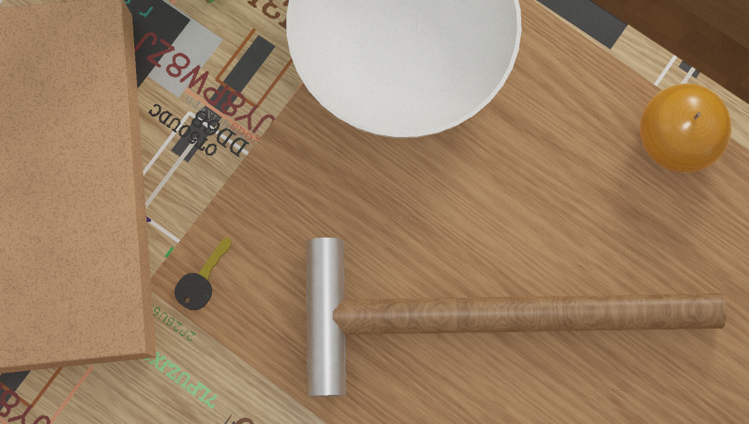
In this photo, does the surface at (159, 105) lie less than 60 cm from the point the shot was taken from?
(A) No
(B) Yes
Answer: (A) No
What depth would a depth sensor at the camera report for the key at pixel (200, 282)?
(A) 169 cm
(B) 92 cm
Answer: (B) 92 cm
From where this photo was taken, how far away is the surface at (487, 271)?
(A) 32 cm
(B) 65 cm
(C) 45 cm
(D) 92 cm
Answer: (D) 92 cm
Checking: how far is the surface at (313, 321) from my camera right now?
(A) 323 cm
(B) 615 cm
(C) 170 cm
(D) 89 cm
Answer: (D) 89 cm
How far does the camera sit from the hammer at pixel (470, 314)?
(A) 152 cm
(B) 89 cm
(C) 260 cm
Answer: (B) 89 cm
